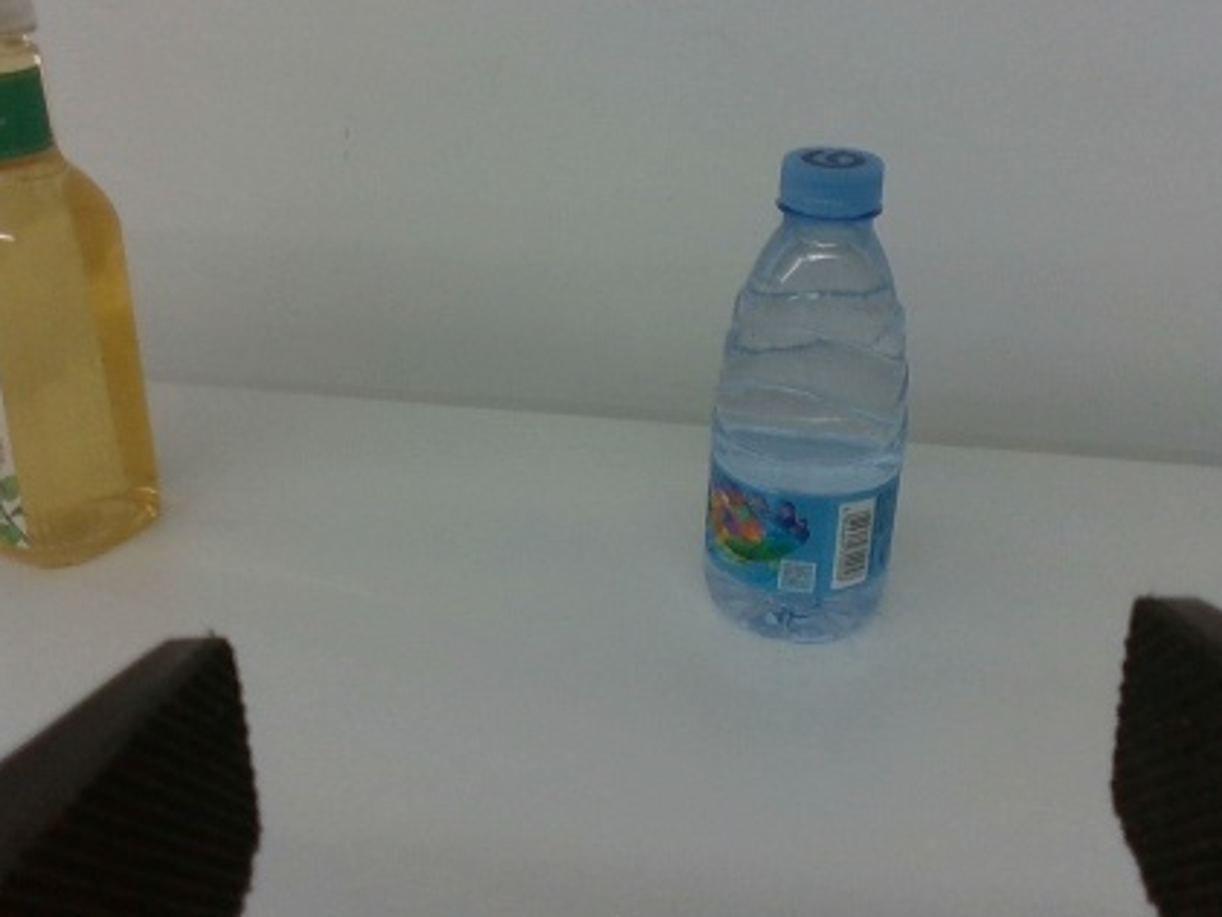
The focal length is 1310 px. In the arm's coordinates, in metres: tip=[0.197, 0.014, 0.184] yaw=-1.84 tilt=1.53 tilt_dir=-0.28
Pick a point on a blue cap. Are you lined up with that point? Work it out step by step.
Blue cap: pixel (831, 184)
Spot straight below the gripper: below the picture
Error right in the picture ≈ 0.059 m
Error up in the picture ≈ 0.323 m
Picture right, in the arm's axes = (cos(yaw), sin(yaw)) = (cos(-1.84), sin(-1.84)) = (-0.266, -0.964)
Picture up, in the arm's axes = (-sin(yaw), cos(yaw)) = (0.964, -0.266)
Move = error right × picture right + error up × picture up = 0.059 × (-0.266, -0.964) + 0.323 × (0.964, -0.266) = (0.296, -0.143) m
New position = tip + move = (0.197, 0.014) + (0.296, -0.143) = (0.493, -0.129) m
Distance to move = √(0.296² + (-0.143)²) = 0.329 m
Lined up (within 0.02 m)? 0.329 ≥ 0.02, so no
